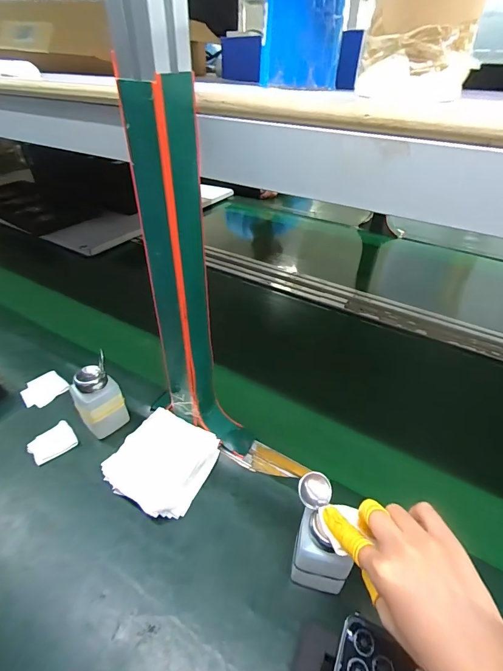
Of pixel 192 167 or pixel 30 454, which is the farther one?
pixel 30 454

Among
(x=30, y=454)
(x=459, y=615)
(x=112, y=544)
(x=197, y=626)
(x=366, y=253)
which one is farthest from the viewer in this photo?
(x=366, y=253)

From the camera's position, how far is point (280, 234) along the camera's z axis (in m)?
1.794

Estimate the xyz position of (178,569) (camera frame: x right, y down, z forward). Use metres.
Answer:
(-0.078, 0.253, 0.381)

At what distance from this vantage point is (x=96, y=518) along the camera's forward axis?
1.382 ft

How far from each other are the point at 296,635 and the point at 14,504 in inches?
13.89

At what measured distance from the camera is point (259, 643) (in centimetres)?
33.4

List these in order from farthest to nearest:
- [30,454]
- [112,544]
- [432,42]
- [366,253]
[366,253]
[30,454]
[112,544]
[432,42]

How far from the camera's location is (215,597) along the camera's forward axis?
0.364m

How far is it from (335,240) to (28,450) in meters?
1.126

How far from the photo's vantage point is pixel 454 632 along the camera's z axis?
21.6 centimetres

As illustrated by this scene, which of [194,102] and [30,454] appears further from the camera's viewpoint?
[30,454]

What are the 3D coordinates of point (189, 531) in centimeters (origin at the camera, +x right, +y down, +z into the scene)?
(-7.3, 23.0, 41.4)

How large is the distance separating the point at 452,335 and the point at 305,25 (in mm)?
600

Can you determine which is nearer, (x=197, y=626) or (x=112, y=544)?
(x=197, y=626)

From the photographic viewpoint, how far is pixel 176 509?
423 mm

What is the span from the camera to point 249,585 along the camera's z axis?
0.373 metres

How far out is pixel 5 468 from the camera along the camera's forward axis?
1.507 ft

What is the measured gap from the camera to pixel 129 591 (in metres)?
0.362

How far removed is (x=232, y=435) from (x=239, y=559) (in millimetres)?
158

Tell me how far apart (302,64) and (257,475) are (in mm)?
483

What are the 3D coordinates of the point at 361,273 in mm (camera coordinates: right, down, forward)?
(398, -225, 1275)

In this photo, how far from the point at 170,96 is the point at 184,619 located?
1.547 ft
